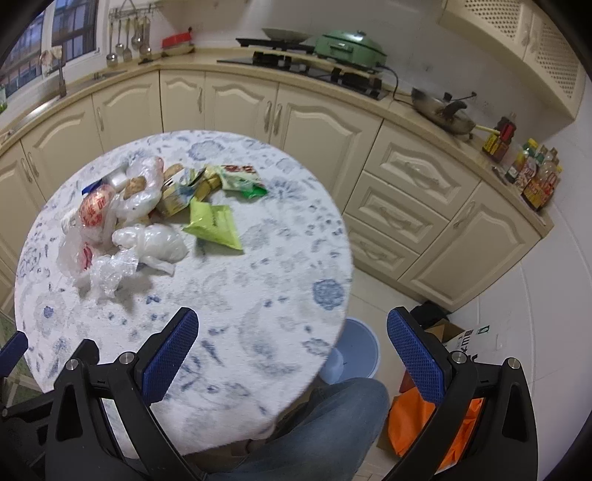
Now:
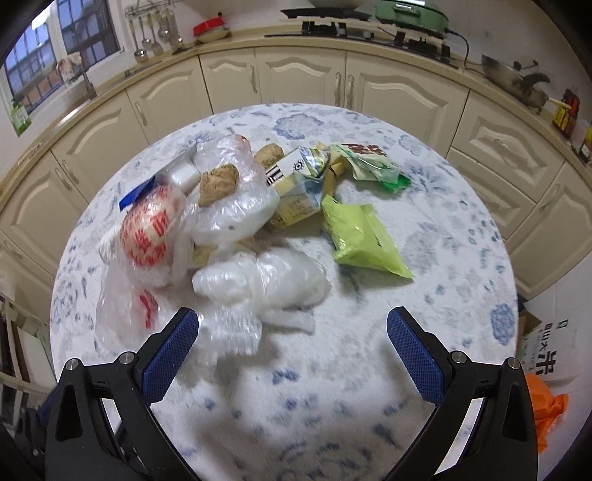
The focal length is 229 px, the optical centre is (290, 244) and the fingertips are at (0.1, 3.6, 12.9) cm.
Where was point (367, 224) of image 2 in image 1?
[212, 214]
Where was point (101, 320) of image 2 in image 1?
[57, 267]
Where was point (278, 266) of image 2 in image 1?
[154, 231]
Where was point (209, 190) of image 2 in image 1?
[129, 189]
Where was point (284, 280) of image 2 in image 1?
[155, 239]
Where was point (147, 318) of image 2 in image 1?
[86, 264]
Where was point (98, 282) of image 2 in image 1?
[57, 247]
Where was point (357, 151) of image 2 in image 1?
[229, 170]
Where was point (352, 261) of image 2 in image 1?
[197, 234]
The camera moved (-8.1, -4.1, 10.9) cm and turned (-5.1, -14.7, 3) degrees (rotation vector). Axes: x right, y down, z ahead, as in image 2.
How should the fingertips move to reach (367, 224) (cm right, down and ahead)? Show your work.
Match in image 1: (212, 214)
Lens distortion: too large to triangulate
Depth ≈ 14.9 cm
Right of the camera ≈ 5.2 cm
Down from the camera ≈ -1.3 cm
Offset = (right, down, depth) − fingertips = (5.2, -1.3, 14.9) − (0.1, 3.6, 12.9) = (5.1, -4.9, 2.0) cm
Would the fingertips close on that exact spot? no
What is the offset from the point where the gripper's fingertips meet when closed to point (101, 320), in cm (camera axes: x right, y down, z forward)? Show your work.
Match in image 1: (57, 267)
Lens distortion: large, but it mostly cancels out here
With the camera's turn undone = (57, 267) rotated by (5.1, 14.7, -3) degrees = (155, 253)
Parallax in y = 253 − 320 = -67 px
Pixels from centre = 253 − 244 = 9 px
Depth = (focal length × move down − pixels from centre × move ahead) / parallax = (229 × (-4.1) − 9 × 10.9) / (-67) = (-938.9 − 98.1) / (-67) = -1037 / (-67) = 15.5 cm
Right of the camera ≈ -18.2 cm
Down from the camera ≈ 7.4 cm
Offset = (right, down, depth) − fingertips = (-18.2, 7.4, 15.5) − (0.1, 3.6, 12.9) = (-18.3, 3.8, 2.6) cm
Would the fingertips close on that exact spot? no
